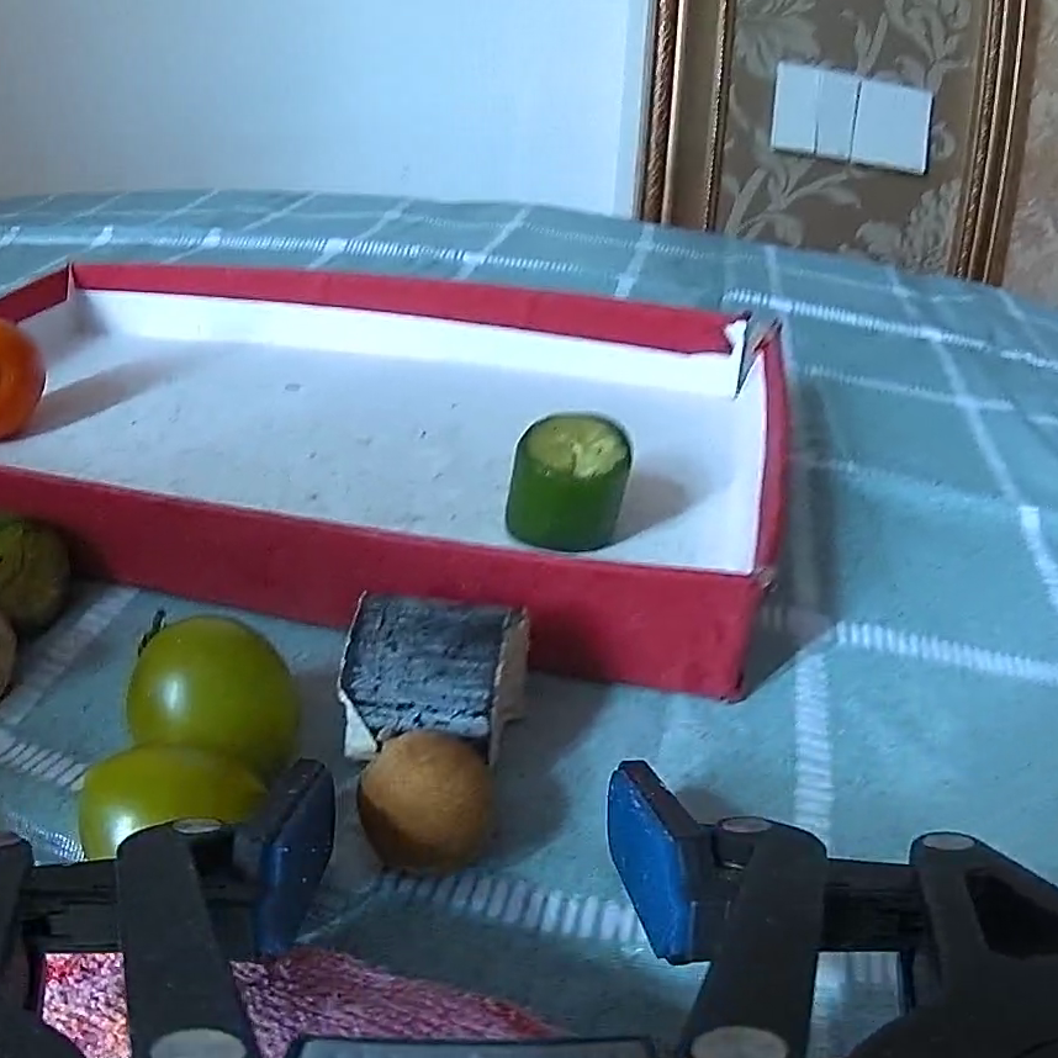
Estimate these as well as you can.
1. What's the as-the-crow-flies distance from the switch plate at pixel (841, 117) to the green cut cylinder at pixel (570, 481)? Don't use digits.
Seventy-seven centimetres
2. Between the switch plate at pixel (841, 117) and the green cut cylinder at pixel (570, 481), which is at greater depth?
The switch plate
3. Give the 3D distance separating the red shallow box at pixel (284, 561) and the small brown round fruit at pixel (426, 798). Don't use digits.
Eight centimetres
